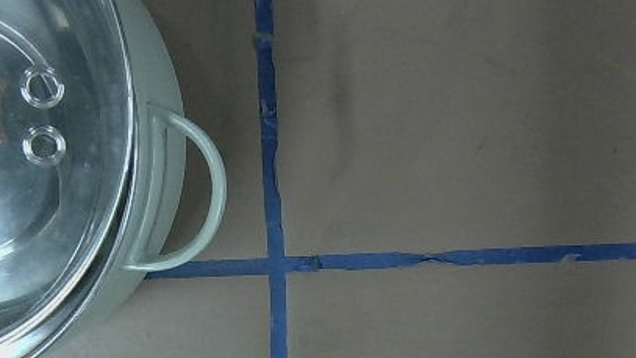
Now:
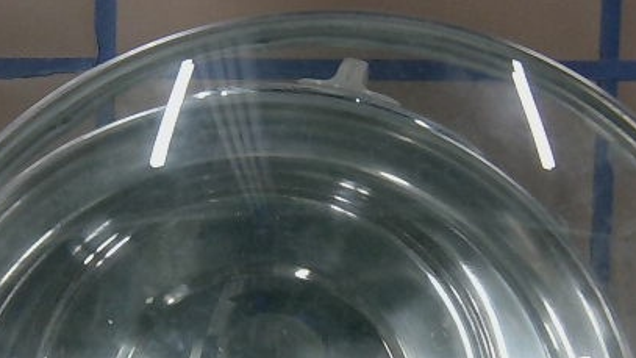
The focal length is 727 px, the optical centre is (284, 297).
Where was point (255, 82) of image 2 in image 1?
out of view
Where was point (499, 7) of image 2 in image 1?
out of view
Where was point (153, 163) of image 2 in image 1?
out of view
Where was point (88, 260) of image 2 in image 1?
out of view
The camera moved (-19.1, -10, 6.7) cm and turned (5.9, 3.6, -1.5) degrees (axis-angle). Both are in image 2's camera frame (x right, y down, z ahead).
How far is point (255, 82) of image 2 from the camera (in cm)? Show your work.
Same point in image 1: out of view, so can't triangulate
Estimated depth ≈ 18.7 cm
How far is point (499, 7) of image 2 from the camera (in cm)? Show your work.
Same point in image 1: out of view, so can't triangulate
Estimated depth ≈ 34.7 cm
